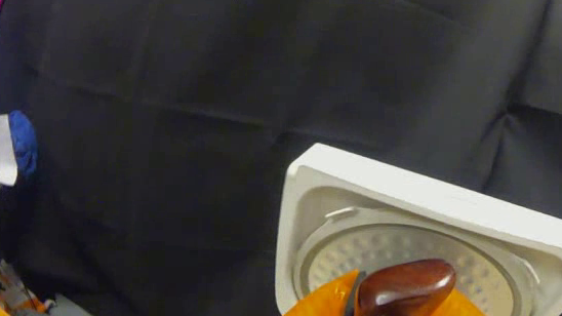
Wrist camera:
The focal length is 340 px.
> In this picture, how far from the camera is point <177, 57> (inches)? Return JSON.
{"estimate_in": 25.9}
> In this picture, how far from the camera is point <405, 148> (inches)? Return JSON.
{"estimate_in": 31.2}
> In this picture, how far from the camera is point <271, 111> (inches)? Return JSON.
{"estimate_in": 29.4}
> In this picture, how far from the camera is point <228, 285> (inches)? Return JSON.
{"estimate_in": 33.9}
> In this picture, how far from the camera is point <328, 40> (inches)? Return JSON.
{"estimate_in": 27.1}
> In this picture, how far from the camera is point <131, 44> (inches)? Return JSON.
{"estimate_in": 24.6}
